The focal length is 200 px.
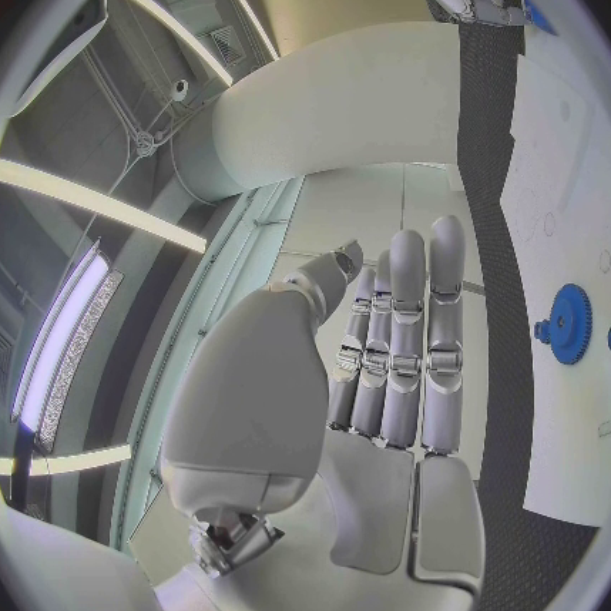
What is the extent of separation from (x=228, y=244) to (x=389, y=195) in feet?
5.070

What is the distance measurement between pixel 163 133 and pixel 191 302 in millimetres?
1357

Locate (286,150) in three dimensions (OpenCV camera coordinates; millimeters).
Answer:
(-130, -850, 1175)

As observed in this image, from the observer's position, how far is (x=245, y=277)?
183.8cm

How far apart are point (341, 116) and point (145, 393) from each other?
203.2 centimetres

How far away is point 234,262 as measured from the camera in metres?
1.934

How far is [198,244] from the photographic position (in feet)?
4.643

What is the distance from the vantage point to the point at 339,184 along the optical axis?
1700 millimetres

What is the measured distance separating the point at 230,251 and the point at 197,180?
26.17 inches

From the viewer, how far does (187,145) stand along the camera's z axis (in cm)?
133.8

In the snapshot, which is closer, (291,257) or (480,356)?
(480,356)

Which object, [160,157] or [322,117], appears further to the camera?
[160,157]

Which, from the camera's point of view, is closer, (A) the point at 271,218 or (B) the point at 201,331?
(B) the point at 201,331

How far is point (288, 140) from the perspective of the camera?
3.654 feet

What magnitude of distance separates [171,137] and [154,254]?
91.4cm

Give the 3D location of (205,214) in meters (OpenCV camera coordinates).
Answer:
(-1.124, -0.832, 1.954)

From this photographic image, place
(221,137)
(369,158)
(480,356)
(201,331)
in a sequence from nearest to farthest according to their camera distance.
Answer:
(480,356)
(369,158)
(221,137)
(201,331)

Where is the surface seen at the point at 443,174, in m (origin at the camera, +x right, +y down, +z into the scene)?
(1.150, -0.905, 1.257)

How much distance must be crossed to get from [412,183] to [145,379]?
8.239ft

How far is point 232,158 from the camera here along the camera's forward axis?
53.73 inches

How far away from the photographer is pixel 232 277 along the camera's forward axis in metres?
1.877

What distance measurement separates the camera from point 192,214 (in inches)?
72.43

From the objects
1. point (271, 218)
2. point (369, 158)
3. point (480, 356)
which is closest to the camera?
point (480, 356)
